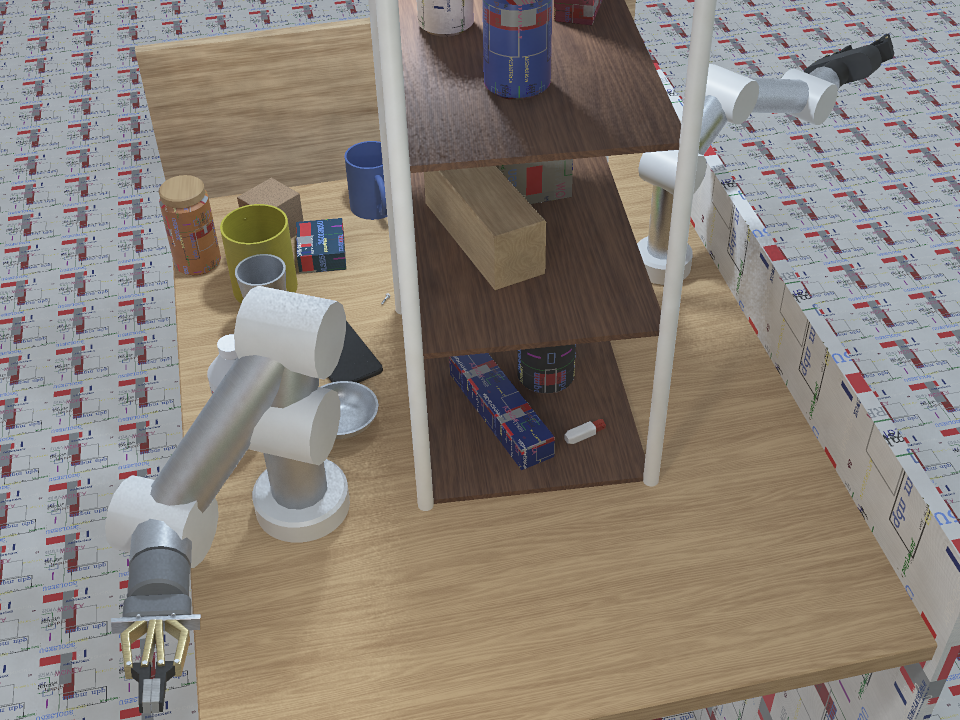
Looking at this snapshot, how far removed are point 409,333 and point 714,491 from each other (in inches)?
17.50

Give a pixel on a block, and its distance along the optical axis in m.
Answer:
(489, 222), 1.313 m

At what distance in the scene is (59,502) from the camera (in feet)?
8.656

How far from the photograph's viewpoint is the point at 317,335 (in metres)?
1.248

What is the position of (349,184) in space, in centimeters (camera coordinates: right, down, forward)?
(-19.6, -26.4, 183.0)

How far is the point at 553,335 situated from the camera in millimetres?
1289

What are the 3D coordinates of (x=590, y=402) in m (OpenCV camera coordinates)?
(0.140, 0.054, 1.545)

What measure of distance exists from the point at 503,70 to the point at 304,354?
1.152ft

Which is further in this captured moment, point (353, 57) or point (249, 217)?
point (353, 57)

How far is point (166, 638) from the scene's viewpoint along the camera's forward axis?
237.7cm

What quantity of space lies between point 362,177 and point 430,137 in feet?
2.193

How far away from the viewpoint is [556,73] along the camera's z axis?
1229 millimetres

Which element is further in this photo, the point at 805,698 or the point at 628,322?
the point at 805,698

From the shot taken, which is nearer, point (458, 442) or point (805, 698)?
point (458, 442)

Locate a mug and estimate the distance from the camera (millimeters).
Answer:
[366,180], 1803 millimeters

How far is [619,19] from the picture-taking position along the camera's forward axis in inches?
51.57

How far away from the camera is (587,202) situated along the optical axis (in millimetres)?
1463

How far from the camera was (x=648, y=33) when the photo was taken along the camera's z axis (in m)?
4.113

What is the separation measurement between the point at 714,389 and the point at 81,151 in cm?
265.0
